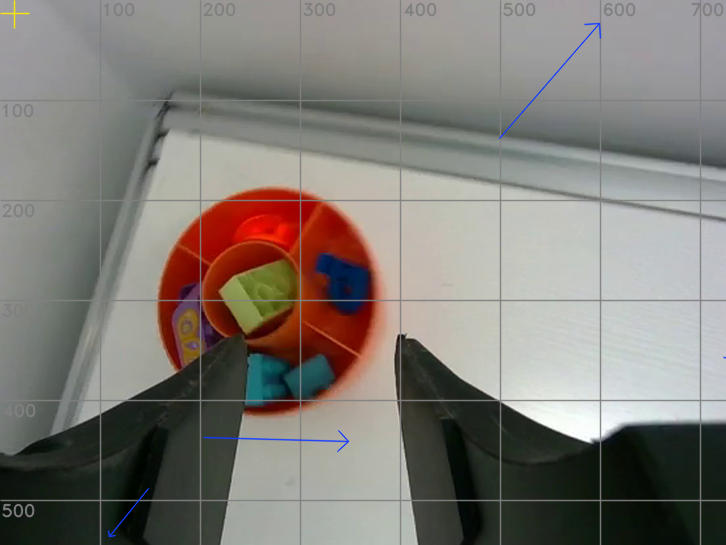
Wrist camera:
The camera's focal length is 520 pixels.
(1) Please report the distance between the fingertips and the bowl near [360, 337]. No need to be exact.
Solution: 19 cm
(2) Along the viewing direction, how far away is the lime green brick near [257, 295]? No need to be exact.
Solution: 31 cm
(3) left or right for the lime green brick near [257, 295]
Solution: left
